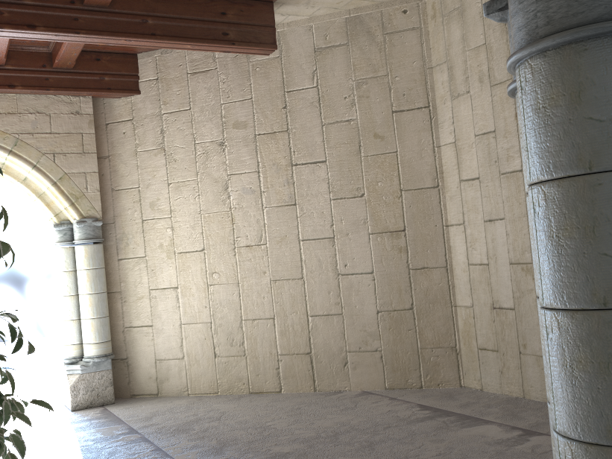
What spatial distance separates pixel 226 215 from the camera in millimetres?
6130

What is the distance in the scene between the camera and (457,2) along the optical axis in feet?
17.6

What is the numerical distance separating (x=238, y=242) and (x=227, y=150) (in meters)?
0.86

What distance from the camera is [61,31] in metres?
4.62

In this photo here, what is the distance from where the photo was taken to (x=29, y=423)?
179 cm

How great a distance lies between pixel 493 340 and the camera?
5233 millimetres

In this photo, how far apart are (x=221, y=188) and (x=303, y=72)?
1.29 m

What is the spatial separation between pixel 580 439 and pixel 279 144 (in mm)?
5018

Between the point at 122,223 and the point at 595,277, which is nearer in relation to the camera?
the point at 595,277

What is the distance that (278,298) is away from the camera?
5.98 meters

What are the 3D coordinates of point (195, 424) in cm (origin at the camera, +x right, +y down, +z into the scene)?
(-85, 150, 503)

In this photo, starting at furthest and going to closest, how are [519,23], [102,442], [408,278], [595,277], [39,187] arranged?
[39,187]
[408,278]
[102,442]
[519,23]
[595,277]

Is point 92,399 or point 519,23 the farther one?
point 92,399

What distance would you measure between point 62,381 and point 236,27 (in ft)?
12.1

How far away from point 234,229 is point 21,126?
2.16 metres

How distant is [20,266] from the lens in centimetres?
756

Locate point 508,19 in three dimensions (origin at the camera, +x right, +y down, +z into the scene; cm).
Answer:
(45, -47, 150)

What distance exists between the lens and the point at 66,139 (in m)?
6.14

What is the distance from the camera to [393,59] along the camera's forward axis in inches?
226

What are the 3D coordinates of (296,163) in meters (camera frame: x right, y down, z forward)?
(-0.09, -0.59, 5.96)

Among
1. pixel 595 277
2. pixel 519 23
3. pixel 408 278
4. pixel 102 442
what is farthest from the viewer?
pixel 408 278

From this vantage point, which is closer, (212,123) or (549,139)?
(549,139)

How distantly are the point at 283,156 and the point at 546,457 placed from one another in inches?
134
